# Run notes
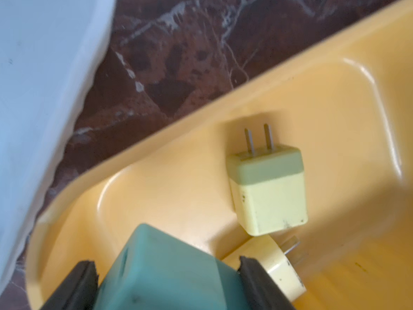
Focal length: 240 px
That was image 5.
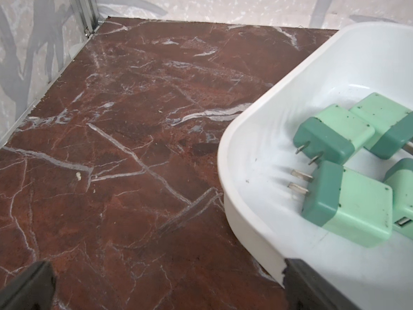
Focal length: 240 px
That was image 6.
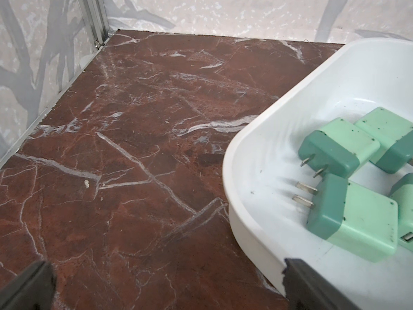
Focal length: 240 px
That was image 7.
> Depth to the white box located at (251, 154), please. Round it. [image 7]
Approx. 8 in
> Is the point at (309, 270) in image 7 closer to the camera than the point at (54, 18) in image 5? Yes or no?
Yes
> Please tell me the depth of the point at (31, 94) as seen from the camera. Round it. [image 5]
Approx. 5 in
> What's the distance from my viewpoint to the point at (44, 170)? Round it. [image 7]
Approx. 9 in
